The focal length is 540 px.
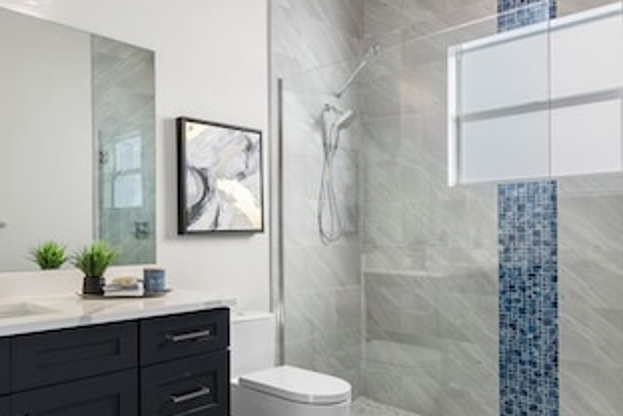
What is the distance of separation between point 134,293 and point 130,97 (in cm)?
92

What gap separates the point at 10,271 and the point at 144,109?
984 mm

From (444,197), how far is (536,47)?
0.80m

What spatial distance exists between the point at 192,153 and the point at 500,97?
1534 millimetres

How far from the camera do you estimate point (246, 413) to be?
2.42 meters

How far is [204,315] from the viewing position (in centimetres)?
200

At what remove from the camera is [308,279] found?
3.25 meters

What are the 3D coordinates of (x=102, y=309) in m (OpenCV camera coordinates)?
(-0.70, 0.34, 1.68)

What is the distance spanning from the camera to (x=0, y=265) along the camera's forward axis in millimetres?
1850

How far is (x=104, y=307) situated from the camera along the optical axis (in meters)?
1.73

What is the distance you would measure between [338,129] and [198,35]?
3.38 ft

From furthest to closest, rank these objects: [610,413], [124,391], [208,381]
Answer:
[610,413]
[208,381]
[124,391]

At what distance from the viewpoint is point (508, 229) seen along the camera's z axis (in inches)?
122

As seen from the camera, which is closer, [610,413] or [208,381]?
[208,381]

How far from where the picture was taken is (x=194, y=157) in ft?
8.73

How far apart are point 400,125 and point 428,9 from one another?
0.96 meters

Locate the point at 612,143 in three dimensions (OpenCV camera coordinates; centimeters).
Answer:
(139, -30, 300)

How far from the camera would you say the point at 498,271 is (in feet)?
9.97

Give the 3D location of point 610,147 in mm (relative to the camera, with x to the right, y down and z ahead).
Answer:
(1387, -279, 2999)

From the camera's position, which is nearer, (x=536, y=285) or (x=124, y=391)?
(x=124, y=391)

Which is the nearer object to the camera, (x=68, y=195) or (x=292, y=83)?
(x=68, y=195)

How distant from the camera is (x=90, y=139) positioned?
2206mm

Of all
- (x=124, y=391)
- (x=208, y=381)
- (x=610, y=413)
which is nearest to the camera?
(x=124, y=391)
